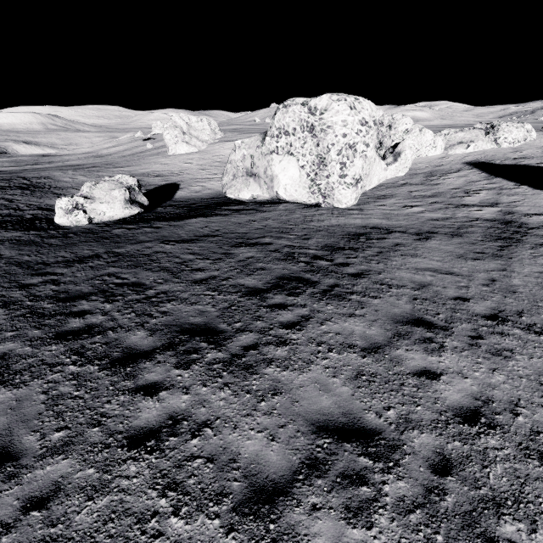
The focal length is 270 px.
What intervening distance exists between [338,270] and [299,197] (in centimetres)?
1083

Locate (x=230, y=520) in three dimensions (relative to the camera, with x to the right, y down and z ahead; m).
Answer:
(-0.54, 3.28, 3.57)

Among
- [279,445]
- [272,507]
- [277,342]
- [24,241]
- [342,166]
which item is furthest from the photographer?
[342,166]

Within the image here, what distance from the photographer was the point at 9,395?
5.29 metres

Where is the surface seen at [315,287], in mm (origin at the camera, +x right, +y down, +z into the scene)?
(1509, 542, 9375)

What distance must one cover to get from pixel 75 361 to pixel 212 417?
363 centimetres

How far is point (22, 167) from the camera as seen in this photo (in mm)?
67250

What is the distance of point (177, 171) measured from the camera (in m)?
45.0

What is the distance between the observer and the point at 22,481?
396 cm

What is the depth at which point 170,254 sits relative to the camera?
1235cm

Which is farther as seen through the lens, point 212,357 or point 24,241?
point 24,241

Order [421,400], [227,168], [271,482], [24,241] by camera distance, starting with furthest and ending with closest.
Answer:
[227,168], [24,241], [421,400], [271,482]

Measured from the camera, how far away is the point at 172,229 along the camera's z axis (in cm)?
1636

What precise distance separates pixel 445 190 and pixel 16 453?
89.9 ft

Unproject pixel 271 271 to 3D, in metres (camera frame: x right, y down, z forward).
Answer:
(-0.02, 0.02, 10.53)

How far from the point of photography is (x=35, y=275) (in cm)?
1020

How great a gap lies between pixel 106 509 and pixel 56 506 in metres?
0.70

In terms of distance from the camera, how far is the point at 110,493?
3.83 metres

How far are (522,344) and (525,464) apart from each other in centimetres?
364

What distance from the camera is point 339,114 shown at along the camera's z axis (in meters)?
17.1

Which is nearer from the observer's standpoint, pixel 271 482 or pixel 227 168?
pixel 271 482

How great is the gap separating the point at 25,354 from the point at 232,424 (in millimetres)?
5333

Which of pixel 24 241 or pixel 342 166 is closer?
pixel 24 241
